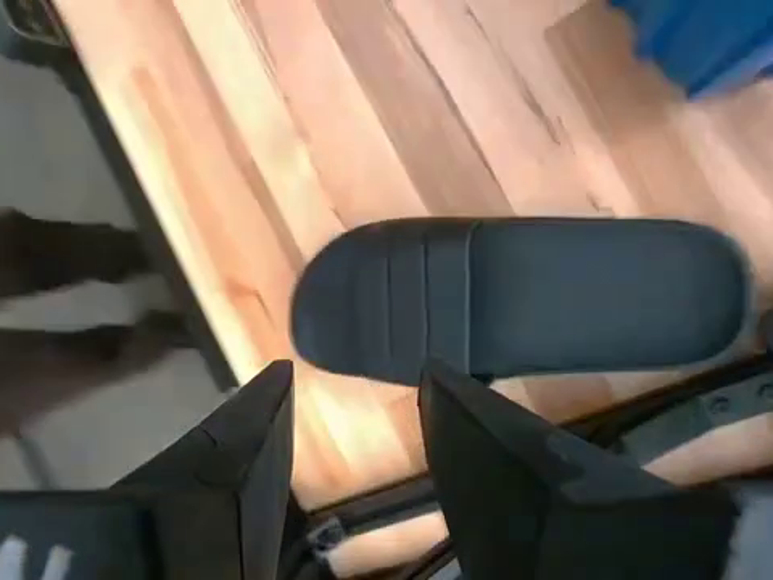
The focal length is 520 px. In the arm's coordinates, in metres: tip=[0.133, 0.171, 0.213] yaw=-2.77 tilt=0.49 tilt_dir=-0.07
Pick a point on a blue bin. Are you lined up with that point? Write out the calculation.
Blue bin: pixel (719, 42)
Going straight down, the gripper lands at: (494, 270)
Offset right in the picture ≈ 0.089 m
Offset up in the picture ≈ 0.107 m
Picture right, in the arm's axes = (cos(yaw), sin(yaw)) = (cos(-2.77), sin(-2.77)) = (-0.932, -0.363)
Picture up, in the arm's axes = (-sin(yaw), cos(yaw)) = (0.363, -0.932)
Move = offset right × picture right + offset up × picture up = 0.089 × (-0.932, -0.363) + 0.107 × (0.363, -0.932) = (-0.044, -0.132) m
Goal = tip + move = (0.133, 0.171) + (-0.044, -0.132) = (0.089, 0.039) m
Distance to move = √((-0.044)² + (-0.132)²) = 0.139 m
Lined up (within 0.02 m)? 0.139 ≥ 0.02, so no
